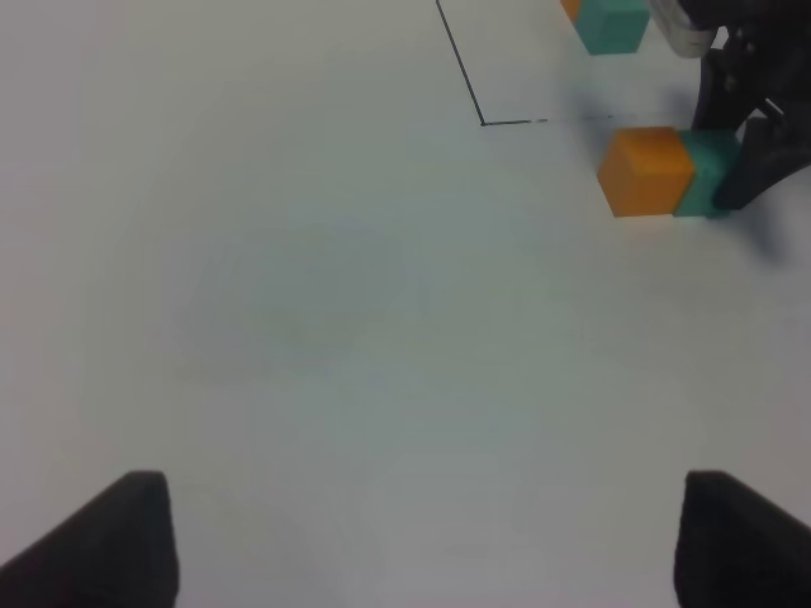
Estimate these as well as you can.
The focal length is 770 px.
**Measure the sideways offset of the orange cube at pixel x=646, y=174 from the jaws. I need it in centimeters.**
right by 14.1 cm

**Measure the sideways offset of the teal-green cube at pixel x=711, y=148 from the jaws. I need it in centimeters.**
right by 18.3 cm

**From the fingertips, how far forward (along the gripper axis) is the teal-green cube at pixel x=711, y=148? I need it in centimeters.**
about 37.3 cm

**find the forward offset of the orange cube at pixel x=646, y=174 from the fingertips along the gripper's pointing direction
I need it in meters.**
about 0.360 m

